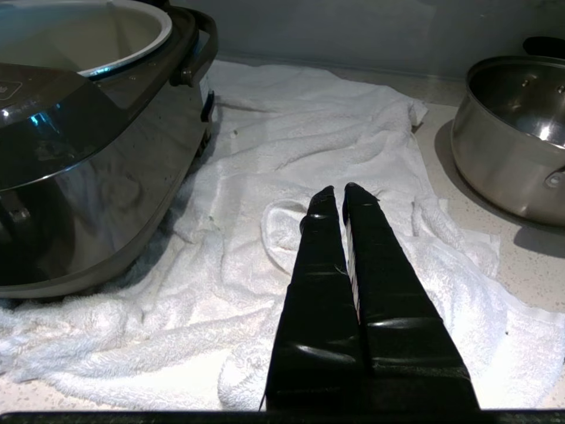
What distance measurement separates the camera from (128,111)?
28.6 cm

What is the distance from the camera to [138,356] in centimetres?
29.5

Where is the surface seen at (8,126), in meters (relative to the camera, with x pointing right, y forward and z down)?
(-0.150, 0.222, -0.047)

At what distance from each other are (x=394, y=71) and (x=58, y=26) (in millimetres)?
481

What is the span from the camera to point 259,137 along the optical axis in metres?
0.513

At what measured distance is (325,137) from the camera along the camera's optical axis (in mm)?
506

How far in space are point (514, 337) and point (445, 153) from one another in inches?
11.01

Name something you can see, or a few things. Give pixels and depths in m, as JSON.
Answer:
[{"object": "counter", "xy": [561, 283], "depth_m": 0.365}, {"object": "white towel", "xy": [319, 153], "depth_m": 0.494}]

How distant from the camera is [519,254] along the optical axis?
15.48 inches

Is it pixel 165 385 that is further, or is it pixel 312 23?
pixel 312 23

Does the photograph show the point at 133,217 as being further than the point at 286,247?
No

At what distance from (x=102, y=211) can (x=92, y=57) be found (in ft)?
0.971

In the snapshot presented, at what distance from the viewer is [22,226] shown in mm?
256

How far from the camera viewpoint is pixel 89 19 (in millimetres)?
464

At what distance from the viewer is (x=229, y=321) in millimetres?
314

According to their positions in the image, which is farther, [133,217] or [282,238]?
[282,238]

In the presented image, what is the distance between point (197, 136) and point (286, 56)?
1.036 ft

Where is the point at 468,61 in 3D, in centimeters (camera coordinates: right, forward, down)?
(30.4, 58.7, -24.5)
